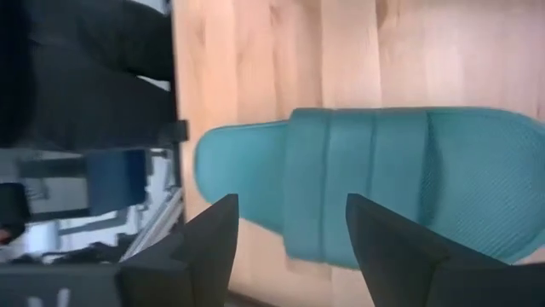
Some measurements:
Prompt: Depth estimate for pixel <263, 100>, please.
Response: Looks like 25.7 centimeters.

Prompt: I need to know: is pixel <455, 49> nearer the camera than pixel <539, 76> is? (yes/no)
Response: no

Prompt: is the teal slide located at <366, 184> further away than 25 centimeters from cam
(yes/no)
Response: no

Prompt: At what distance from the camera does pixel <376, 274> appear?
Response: About 8.4 centimeters.

